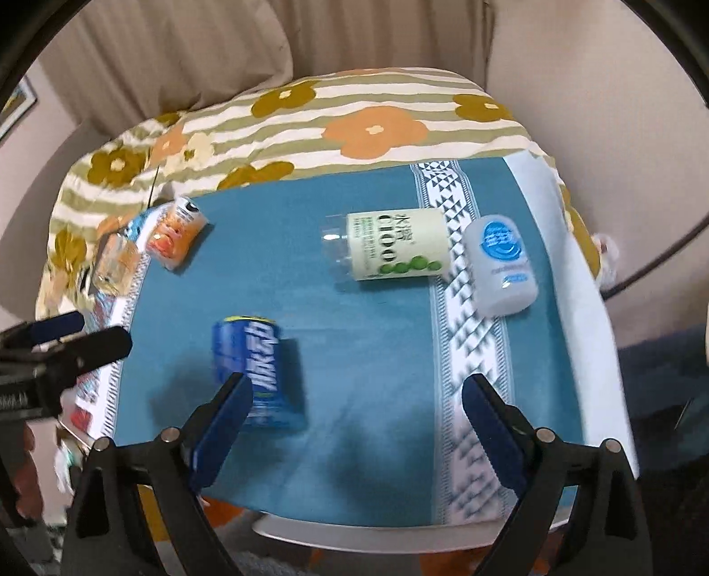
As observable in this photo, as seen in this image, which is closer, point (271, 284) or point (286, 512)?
point (286, 512)

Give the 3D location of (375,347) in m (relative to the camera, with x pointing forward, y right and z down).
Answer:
(0.240, 0.018, 0.052)

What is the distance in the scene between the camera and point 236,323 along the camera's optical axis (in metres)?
0.195

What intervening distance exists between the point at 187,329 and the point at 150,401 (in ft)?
0.339

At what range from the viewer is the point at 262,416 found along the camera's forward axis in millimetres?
177

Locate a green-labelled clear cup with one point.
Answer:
[390,252]

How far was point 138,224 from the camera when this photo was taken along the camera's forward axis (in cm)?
38.4

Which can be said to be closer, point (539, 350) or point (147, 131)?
point (539, 350)

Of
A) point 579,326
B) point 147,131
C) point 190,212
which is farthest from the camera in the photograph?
point 147,131

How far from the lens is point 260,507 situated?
0.587ft

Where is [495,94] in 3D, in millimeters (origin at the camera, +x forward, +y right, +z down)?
(911, 638, -899)

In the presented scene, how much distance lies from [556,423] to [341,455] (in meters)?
0.198

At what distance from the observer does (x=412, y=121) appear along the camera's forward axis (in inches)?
27.08

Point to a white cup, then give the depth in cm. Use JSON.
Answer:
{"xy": [500, 267], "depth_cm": 19.8}

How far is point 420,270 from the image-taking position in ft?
0.769

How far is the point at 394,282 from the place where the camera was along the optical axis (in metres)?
0.267

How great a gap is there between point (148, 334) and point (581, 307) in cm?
47.2

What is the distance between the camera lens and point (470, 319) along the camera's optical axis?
24.0 cm

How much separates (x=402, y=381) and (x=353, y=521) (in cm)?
13.3
